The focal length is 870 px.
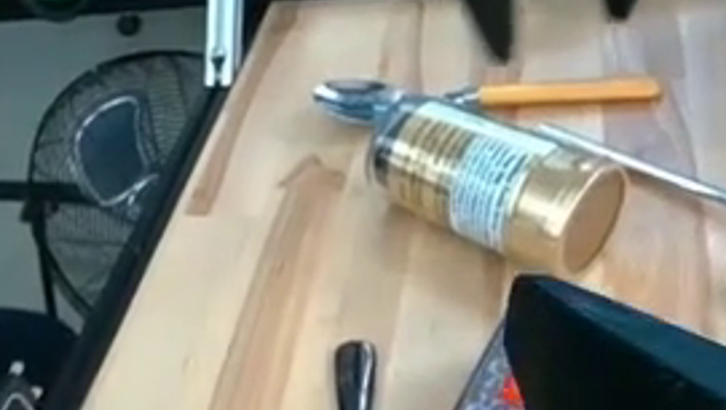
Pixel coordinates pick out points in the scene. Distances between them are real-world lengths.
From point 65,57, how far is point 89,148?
48.38 inches

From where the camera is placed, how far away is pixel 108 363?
42.8cm

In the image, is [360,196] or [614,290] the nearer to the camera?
[614,290]

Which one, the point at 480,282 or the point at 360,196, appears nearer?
the point at 480,282

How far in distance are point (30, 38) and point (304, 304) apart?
232.4 centimetres

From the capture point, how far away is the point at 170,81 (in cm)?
116.0

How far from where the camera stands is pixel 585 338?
4.12 inches

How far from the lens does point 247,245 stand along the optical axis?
47.9cm

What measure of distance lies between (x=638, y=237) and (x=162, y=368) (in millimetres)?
237

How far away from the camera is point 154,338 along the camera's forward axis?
43.7 centimetres

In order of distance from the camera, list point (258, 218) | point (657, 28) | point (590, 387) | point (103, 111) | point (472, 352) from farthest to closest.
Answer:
point (103, 111), point (657, 28), point (258, 218), point (472, 352), point (590, 387)

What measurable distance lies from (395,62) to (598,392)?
499 mm

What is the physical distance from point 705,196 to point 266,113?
254 millimetres

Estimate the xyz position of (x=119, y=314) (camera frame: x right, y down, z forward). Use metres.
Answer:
(-0.130, 0.059, 0.452)

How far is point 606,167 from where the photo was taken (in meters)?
0.407

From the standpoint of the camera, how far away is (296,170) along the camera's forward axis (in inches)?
20.47

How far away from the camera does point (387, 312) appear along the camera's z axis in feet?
1.419

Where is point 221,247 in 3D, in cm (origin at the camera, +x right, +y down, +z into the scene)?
(-8.0, 2.4, 47.9)

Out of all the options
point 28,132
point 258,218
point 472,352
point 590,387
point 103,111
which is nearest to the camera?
point 590,387

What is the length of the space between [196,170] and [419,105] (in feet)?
0.507

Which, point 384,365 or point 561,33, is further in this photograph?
point 561,33

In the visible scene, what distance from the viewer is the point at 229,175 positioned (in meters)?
0.525

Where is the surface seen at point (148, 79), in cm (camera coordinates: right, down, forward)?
(-30.0, -17.7, 118.4)
